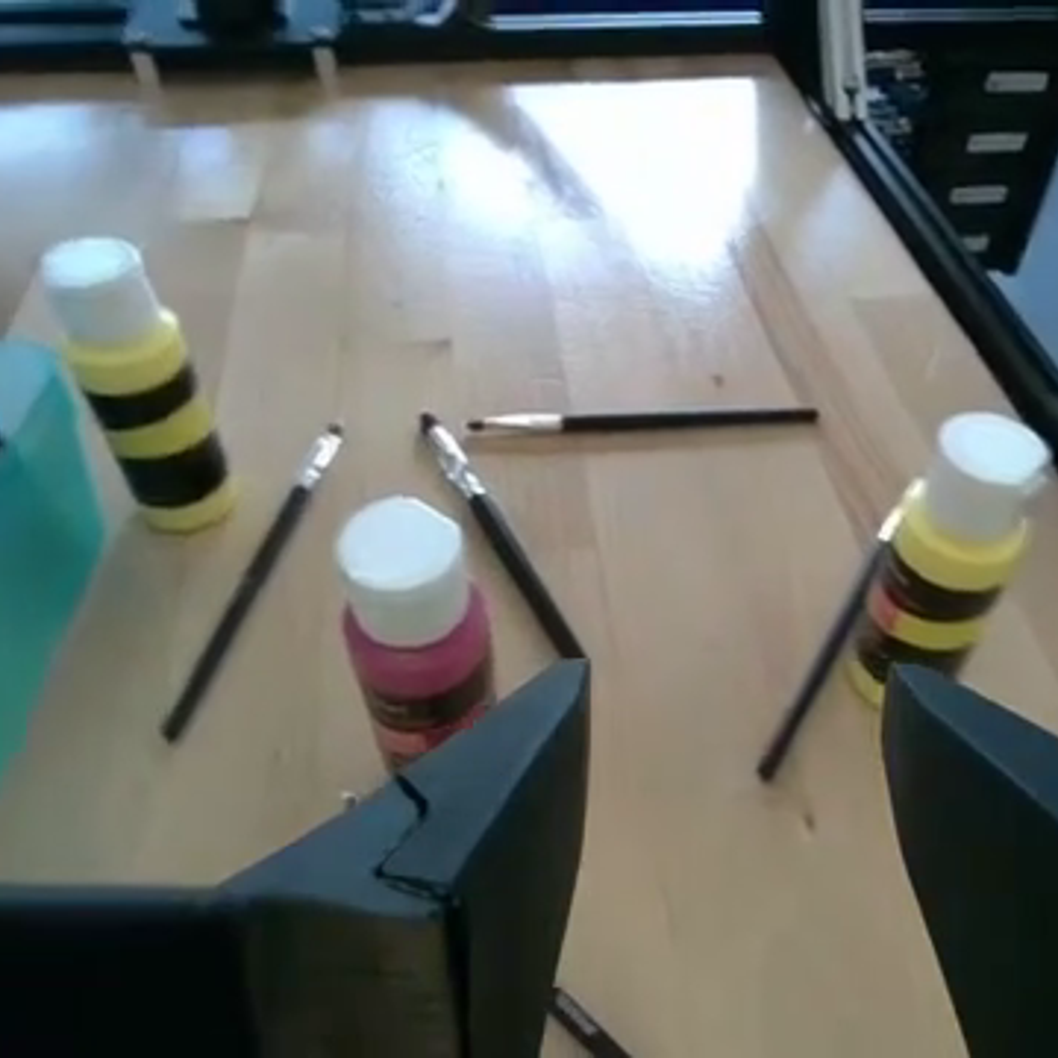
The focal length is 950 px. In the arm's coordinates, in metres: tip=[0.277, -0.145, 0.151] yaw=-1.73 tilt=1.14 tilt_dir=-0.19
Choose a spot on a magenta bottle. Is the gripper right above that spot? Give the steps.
Magenta bottle: at (418, 636)
Going straight down, the gripper lands: below the picture
Offset right in the picture: about -0.055 m
Offset up in the picture: about 0.069 m
Picture right, in the arm's axes = (cos(yaw), sin(yaw)) = (cos(-1.73), sin(-1.73)) = (-0.159, -0.987)
Picture up, in the arm's axes = (-sin(yaw), cos(yaw)) = (0.987, -0.159)
Move = offset right * picture right + offset up * picture up = -0.055 * (-0.159, -0.987) + 0.069 * (0.987, -0.159) = (0.077, 0.043) m
New position = tip + move = (0.277, -0.145) + (0.077, 0.043) = (0.354, -0.102) m
Distance to move = sqrt(0.077^2 + 0.043^2) = 0.088 m
Lined up (within 0.02 m)? 0.088 >= 0.02, so no
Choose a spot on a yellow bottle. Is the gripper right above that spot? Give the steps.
Yellow bottle: at (124, 348)
Going straight down, the gripper lands: below the picture
Offset right in the picture: about -0.161 m
Offset up in the picture: about 0.176 m
Picture right, in the arm's axes = (cos(yaw), sin(yaw)) = (cos(-1.73), sin(-1.73)) = (-0.159, -0.987)
Picture up, in the arm's axes = (-sin(yaw), cos(yaw)) = (0.987, -0.159)
Move = offset right * picture right + offset up * picture up = -0.161 * (-0.159, -0.987) + 0.176 * (0.987, -0.159) = (0.199, 0.131) m
New position = tip + move = (0.277, -0.145) + (0.199, 0.131) = (0.476, -0.014) m
Distance to move = sqrt(0.199^2 + 0.131^2) = 0.238 m
Lined up (within 0.02 m)? 0.238 >= 0.02, so no
